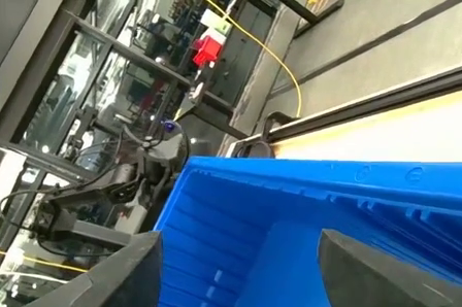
<question>I'm aiming for the bin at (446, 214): left or right from here?</question>
<answer>Right.</answer>
